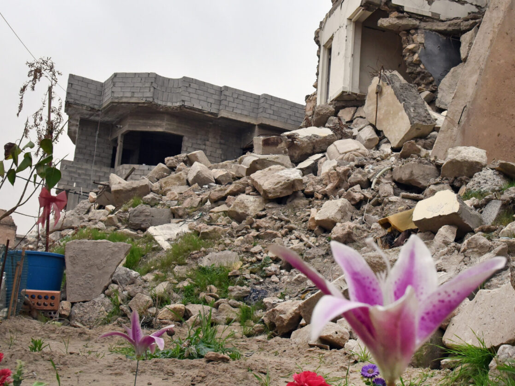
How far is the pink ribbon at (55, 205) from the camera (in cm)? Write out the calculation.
Endpoints: (44, 186), (44, 225)
True size ≈ 35.5 cm
Apparent size = 225 − 186 = 39 px
Focal length ≈ 530 px
Distance = focal length × true size / apparent size = 530 × 35.5 / 39 = 482.4 cm
